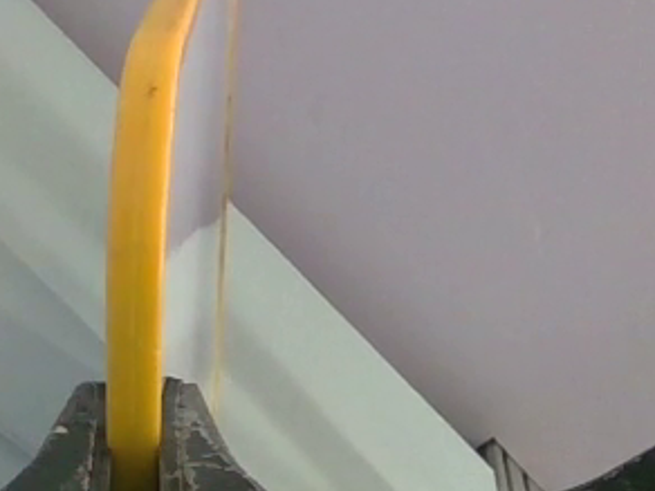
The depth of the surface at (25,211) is 21.7 inches.
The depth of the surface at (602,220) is 34.8 inches.
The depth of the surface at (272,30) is 33.2 inches.
